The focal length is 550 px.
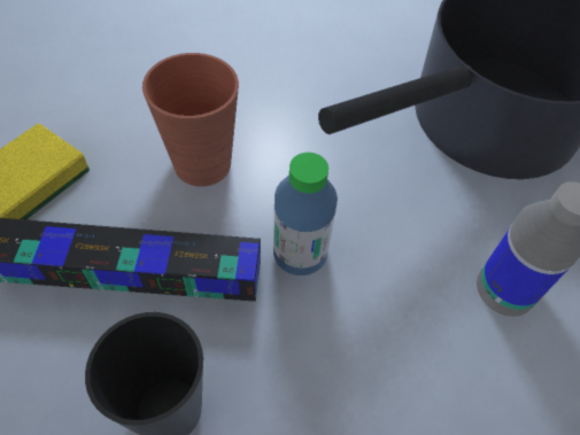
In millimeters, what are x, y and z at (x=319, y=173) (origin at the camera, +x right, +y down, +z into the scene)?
(23, -33, 412)

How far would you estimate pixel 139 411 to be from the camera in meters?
0.43

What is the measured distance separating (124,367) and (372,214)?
0.896ft

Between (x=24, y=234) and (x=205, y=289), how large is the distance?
6.19 inches

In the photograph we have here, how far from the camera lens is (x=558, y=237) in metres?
0.40

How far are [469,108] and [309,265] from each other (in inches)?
8.68

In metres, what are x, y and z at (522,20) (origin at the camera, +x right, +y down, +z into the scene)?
(0.273, -0.232, 0.630)

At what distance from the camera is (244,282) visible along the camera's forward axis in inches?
18.12

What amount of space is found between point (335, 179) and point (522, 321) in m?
0.23

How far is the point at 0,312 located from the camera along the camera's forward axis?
0.48 metres

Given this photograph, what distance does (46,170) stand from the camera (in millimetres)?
529

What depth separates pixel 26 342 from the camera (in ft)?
1.52

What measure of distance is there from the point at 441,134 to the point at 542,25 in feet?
0.64

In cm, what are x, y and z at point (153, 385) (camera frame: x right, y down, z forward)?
(-10.7, 13.2, 44.1)

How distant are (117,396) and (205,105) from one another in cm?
28.5

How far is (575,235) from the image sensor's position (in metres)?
0.40

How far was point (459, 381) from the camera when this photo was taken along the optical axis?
45.5 cm

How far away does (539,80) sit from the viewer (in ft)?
2.17

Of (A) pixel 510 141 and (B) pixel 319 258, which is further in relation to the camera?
(A) pixel 510 141
